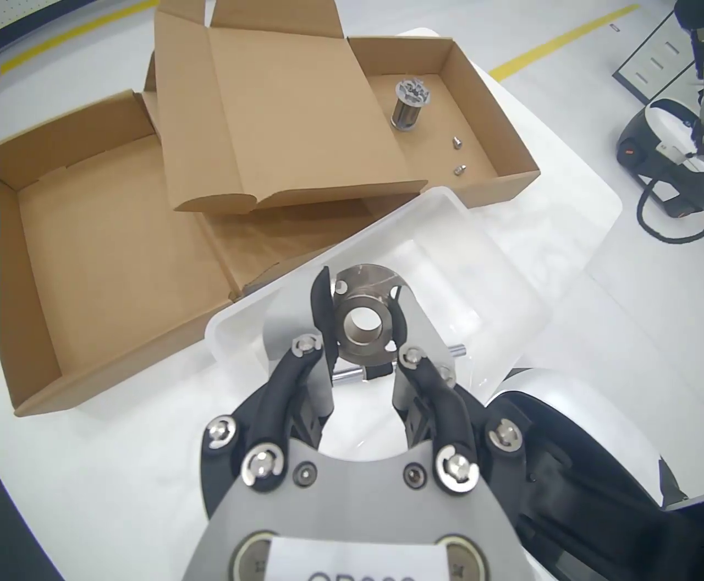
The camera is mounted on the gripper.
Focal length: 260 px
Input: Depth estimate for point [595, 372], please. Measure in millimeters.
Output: 925mm, roughly.
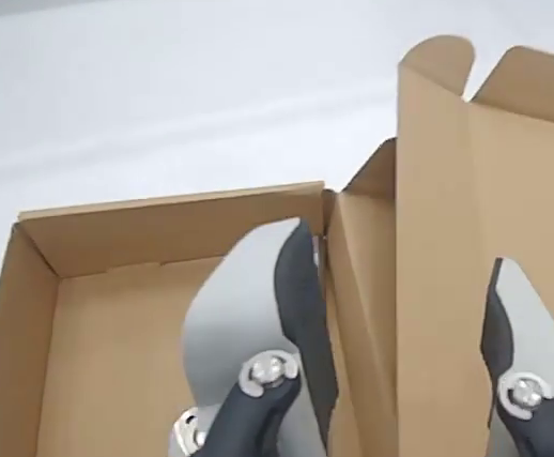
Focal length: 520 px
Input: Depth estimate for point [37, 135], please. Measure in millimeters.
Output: 1406mm, roughly.
